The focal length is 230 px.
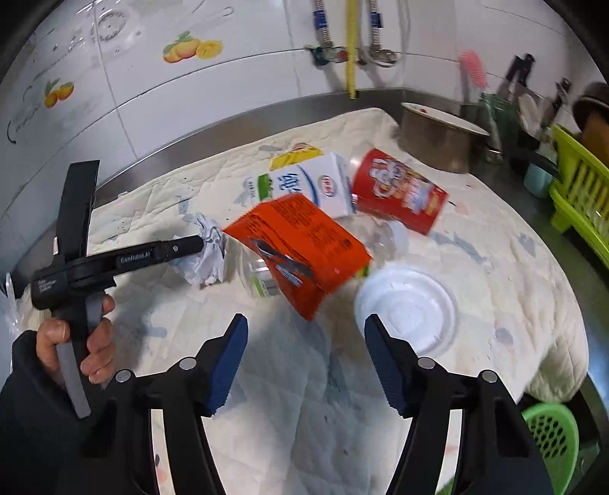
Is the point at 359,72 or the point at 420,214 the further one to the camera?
the point at 359,72

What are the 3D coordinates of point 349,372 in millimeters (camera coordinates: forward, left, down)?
(168, -36, 90)

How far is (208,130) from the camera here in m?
0.324

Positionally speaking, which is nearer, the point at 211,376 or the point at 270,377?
the point at 211,376

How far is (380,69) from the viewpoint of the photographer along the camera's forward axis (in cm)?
40.6

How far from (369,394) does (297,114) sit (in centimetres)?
44.7

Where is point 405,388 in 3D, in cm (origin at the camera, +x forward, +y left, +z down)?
(6.4, -3.4, 4.3)

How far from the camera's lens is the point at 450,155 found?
324mm

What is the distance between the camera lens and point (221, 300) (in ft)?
0.753

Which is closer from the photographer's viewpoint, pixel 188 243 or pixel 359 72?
pixel 188 243

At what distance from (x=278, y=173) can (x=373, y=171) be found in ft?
0.336

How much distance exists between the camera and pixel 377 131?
0.457 meters

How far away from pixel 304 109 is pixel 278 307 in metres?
0.374

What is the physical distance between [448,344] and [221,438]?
206 millimetres

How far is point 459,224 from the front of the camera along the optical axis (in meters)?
0.257

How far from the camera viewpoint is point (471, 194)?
0.300 m

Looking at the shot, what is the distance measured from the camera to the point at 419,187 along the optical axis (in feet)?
0.725

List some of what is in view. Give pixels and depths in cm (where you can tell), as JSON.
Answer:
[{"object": "green basket", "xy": [551, 430]}, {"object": "metal pot", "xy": [437, 141], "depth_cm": 32.2}, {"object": "lime dish rack", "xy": [579, 182]}]
